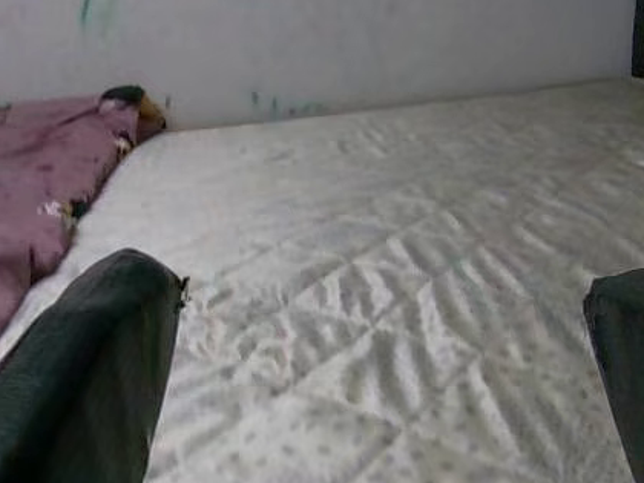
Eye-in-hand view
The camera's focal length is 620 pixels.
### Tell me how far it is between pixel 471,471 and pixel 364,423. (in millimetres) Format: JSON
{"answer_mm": 76}

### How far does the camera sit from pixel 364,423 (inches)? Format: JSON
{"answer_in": 15.4}

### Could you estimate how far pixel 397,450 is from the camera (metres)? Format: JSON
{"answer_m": 0.368}

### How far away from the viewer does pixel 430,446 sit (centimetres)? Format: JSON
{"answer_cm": 36.7}

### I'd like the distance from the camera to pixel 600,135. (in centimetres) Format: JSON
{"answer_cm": 98.9}

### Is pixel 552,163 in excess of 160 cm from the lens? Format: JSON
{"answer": false}

